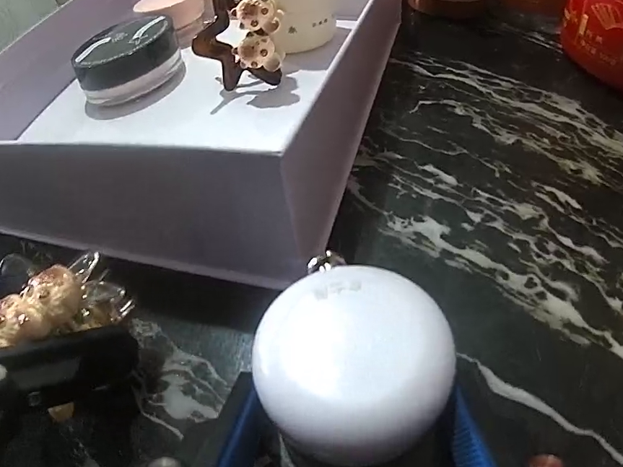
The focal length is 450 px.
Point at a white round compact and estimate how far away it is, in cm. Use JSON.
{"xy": [354, 354], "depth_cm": 9.8}
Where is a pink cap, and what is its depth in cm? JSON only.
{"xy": [181, 3], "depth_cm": 24.2}
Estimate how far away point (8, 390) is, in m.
0.081
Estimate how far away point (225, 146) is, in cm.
10.6
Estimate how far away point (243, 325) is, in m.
0.144
